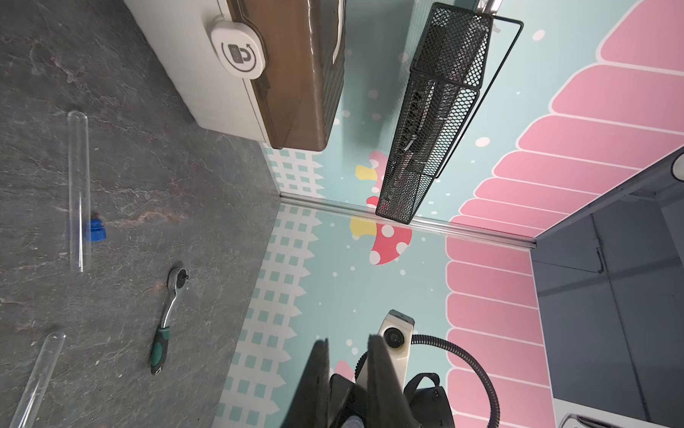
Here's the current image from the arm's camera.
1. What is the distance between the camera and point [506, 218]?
around 85.0 cm
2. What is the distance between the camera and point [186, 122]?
around 39.3 cm
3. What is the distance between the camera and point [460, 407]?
around 72.8 cm
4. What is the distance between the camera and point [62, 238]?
around 25.4 cm
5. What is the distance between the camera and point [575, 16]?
around 36.8 cm
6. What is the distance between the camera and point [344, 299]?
around 84.6 cm
